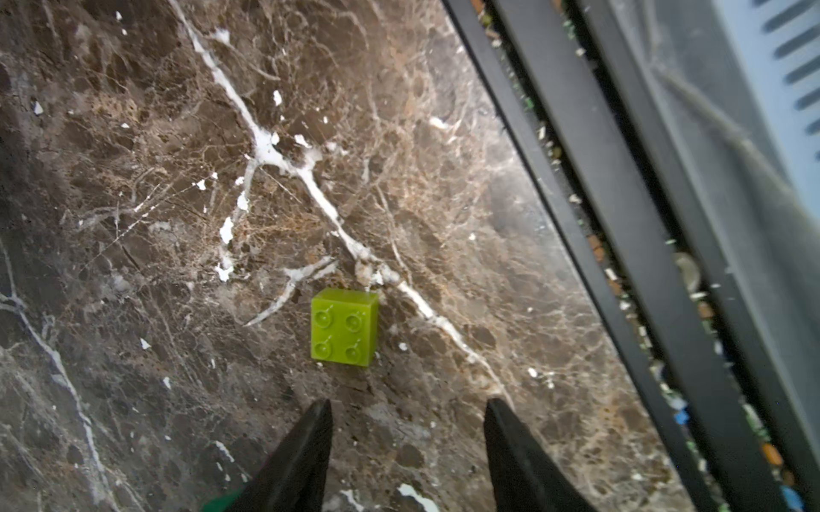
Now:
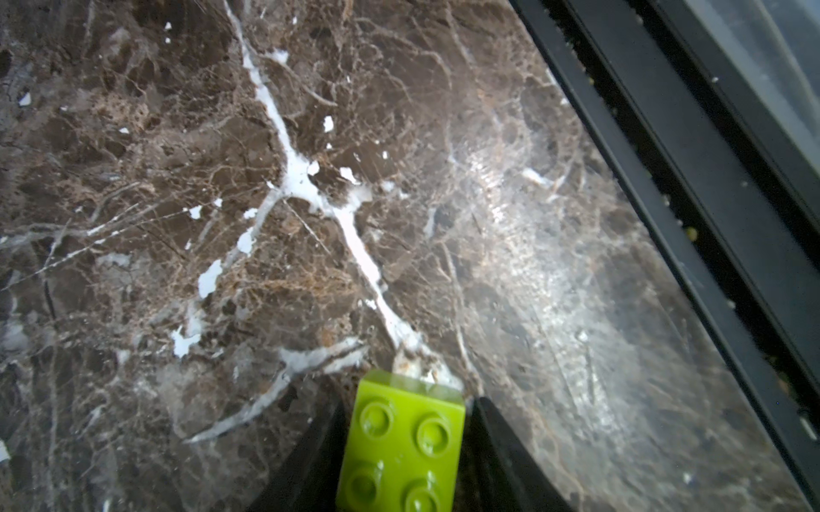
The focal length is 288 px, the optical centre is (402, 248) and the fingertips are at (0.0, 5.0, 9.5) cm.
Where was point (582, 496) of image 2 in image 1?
[470, 325]
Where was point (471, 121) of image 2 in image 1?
[387, 79]
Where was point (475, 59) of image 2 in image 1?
[386, 15]
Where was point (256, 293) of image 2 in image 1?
[260, 236]
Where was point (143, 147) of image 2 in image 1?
[145, 138]
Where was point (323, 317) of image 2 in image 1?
[306, 246]
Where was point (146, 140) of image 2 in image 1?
[145, 132]
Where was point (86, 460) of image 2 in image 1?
[192, 342]
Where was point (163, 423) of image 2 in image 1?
[228, 318]
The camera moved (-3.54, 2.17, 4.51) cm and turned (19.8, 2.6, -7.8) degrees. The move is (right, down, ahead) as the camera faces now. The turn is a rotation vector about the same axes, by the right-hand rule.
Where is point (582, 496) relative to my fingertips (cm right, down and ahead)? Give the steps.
Match in image 1: (470, 325)
Lens distortion: small
Corrected for the turn = (470, 325) rotated by (-19.8, -2.6, 7.8) degrees = (447, 456)
Disparity in x = 447 − 582 = -135 px
Pixels from centre = 447 − 402 = 45 px
Depth = (focal length × move right − pixels from centre × move ahead) ÷ disparity = (288 × (-3.54) − 45 × 4.51) ÷ (-135) = (-1019.52 − 202.95) ÷ (-135) = -1222.47 ÷ (-135) = 9.1 cm
Right of the camera ≈ 5.7 cm
Down from the camera ≈ 7.3 cm
From the fingertips = (right, down, depth) − fingertips = (5.7, 7.3, 9.1) − (0.0, 5.0, 9.5) = (5.7, 2.3, -0.4) cm
Would closing now pinch that exact spot? no
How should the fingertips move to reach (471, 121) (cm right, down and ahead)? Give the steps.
Match in image 1: (387, 79)
Lens distortion: small
Corrected for the turn = (387, 79) rotated by (-19.8, -2.6, 7.8) degrees = (390, 192)
Disparity in x = 390 − 471 = -81 px
Pixels from centre = 390 − 402 = -12 px
Depth = (focal length × move right − pixels from centre × move ahead) ÷ disparity = (288 × (-3.54) − (-12) × 4.51) ÷ (-81) = (-1019.52 − (-54.12)) ÷ (-81) = -965.4 ÷ (-81) = 11.9 cm
Right of the camera ≈ 2.9 cm
Down from the camera ≈ -4.9 cm
From the fingertips = (right, down, depth) − fingertips = (2.9, -4.9, 11.9) − (0.0, 5.0, 9.5) = (2.9, -9.9, 2.4) cm
Would closing now pinch that exact spot? no
